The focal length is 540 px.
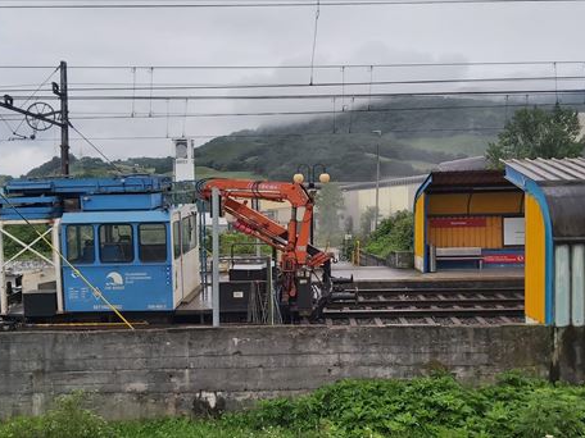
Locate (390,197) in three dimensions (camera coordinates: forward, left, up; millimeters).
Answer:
(51093, -9100, 1966)

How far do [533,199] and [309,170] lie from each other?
4.98 metres

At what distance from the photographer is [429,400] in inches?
341

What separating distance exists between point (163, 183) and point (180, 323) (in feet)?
9.95

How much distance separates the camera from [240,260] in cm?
1427

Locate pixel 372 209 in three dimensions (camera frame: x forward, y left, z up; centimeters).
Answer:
(5042, -734, 88)

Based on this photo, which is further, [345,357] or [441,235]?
[441,235]

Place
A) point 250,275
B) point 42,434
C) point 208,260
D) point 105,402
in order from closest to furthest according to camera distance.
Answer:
point 42,434 < point 105,402 < point 250,275 < point 208,260

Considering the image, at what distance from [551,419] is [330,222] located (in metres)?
47.9

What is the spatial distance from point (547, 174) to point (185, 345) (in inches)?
312

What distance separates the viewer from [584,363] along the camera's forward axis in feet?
32.7

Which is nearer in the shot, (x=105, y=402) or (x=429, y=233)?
(x=105, y=402)

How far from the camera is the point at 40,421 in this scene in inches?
301

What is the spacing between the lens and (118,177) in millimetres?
11338

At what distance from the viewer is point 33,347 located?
9759 millimetres

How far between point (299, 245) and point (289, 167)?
2686 inches

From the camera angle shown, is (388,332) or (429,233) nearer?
(388,332)

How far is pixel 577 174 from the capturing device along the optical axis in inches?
441

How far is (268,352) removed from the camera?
32.3 ft

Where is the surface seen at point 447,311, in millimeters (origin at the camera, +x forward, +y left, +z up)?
(13233, -3700, -2233)

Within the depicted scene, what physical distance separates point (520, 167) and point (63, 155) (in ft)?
45.5

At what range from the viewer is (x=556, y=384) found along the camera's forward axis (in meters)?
9.58

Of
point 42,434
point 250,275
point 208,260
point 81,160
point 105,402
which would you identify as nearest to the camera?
point 42,434
